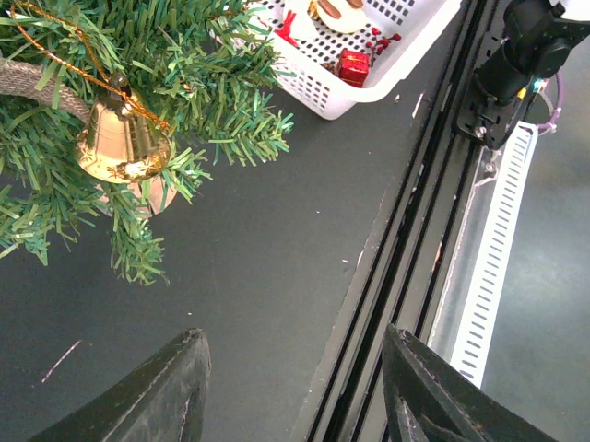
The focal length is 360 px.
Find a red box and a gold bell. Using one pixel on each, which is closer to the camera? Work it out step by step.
Red box: at (353, 63), depth ~ 43.3 cm
Gold bell: at (122, 147), depth ~ 13.6 cm
Comparison: 13.6 < 43.3
Answer: gold bell
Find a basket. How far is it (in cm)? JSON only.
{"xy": [390, 20], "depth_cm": 50.5}
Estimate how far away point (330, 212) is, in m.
0.415
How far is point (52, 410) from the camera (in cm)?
30.8
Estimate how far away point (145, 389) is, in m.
0.063
